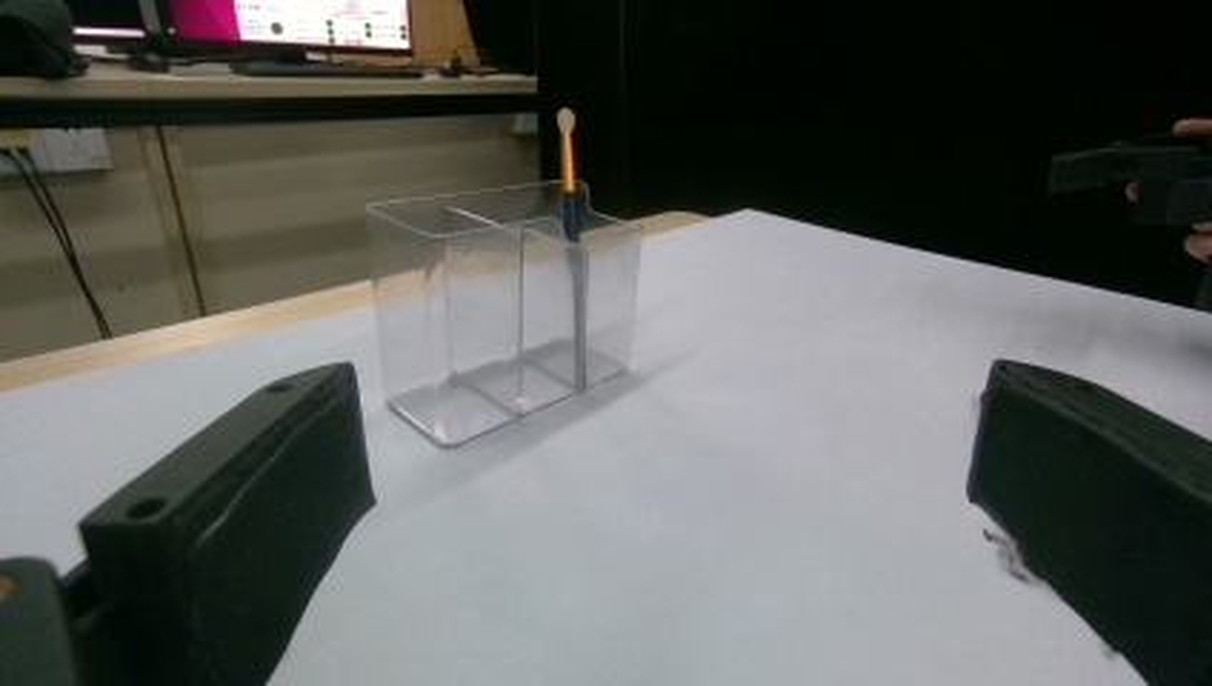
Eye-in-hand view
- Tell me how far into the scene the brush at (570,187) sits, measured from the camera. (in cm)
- Roughly 34.3 centimeters.
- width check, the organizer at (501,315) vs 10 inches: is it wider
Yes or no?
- No.
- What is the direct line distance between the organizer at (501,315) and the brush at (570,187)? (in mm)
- Roughly 104 millimeters.
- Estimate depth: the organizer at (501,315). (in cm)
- Roughly 27.6 centimeters.
